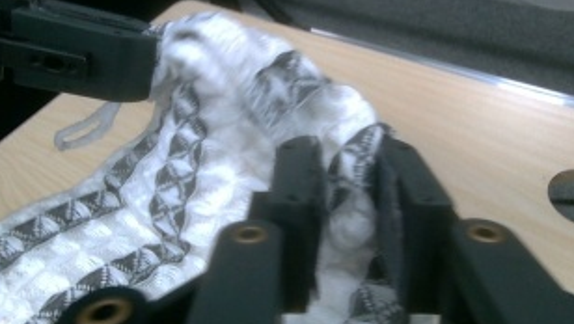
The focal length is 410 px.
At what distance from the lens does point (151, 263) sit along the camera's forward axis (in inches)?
4.67

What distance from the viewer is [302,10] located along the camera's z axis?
1.58 metres

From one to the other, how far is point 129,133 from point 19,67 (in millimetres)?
329

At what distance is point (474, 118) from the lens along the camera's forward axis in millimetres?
351

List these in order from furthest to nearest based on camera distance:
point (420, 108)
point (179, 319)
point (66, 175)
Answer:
point (66, 175)
point (420, 108)
point (179, 319)

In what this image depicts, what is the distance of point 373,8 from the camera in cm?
146.9

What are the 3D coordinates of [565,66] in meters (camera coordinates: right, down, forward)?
(0.807, -0.278, 1.117)

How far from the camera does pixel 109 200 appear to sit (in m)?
0.14

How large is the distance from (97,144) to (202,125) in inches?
13.84

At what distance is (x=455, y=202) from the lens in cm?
31.1

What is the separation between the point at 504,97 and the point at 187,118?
0.32 metres

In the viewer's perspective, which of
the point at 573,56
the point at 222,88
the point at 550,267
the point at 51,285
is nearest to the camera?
the point at 51,285

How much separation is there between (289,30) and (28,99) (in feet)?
3.01

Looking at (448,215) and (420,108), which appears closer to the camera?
(448,215)

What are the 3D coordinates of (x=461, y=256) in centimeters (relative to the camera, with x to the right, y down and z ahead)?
(2.7, 1.5, 6.2)

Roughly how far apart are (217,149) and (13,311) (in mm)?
67

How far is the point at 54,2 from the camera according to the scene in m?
0.14

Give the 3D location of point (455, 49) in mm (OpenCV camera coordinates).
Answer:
(543, -363, 1260)

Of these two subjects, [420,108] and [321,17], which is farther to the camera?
[321,17]

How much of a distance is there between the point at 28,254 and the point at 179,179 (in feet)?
0.15

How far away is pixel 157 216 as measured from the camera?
0.13 meters

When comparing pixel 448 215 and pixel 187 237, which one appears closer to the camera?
pixel 448 215

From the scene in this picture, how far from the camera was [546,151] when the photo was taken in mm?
317
